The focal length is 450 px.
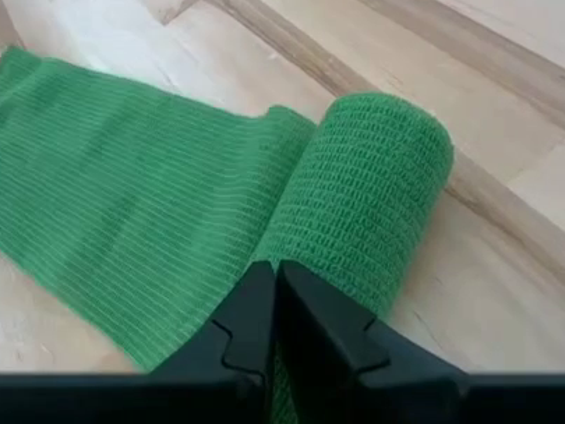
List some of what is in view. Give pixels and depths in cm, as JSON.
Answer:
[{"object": "bandage", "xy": [207, 200], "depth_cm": 16.2}]

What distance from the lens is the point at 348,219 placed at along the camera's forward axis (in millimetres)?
116

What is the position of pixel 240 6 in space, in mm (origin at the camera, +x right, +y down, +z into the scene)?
(-20, -96, 209)

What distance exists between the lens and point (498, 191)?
0.456 feet

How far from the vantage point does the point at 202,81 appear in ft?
0.633

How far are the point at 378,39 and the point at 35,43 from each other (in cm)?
19.2

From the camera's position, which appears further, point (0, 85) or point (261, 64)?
point (0, 85)

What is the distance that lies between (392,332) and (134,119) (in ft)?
0.519

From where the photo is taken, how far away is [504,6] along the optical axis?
0.169m

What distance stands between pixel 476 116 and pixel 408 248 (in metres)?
0.058

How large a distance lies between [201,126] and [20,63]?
5.41 inches

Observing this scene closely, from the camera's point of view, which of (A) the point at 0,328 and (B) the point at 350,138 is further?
(A) the point at 0,328

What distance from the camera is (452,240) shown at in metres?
0.136

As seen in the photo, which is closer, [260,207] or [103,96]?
[260,207]

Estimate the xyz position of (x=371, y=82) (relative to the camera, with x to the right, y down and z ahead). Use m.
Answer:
(0.032, -0.047, 0.169)

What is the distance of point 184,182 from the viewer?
6.69 inches

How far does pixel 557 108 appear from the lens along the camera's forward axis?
0.146 meters

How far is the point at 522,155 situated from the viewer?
142mm
